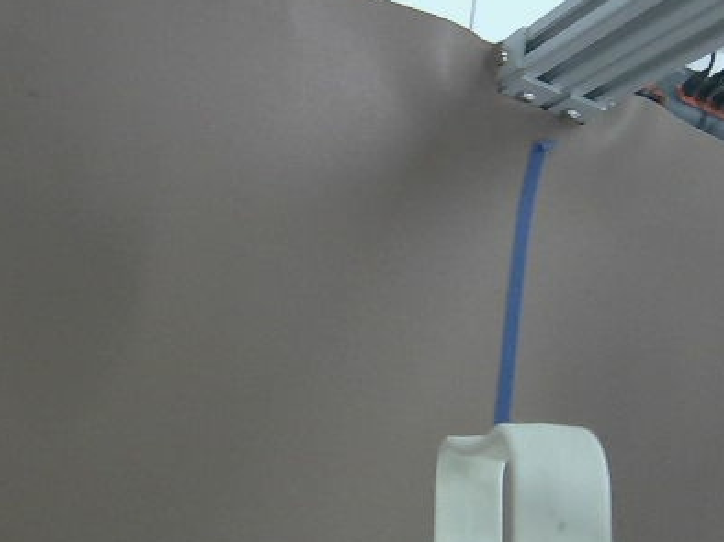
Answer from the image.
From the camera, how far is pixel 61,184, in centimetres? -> Around 39.2 cm
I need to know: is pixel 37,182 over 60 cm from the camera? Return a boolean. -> False
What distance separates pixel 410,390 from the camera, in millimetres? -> Around 455 mm
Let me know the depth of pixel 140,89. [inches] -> Around 16.5 in
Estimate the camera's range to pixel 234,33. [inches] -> Around 17.6 in
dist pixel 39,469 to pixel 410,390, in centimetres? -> Around 19.3 cm
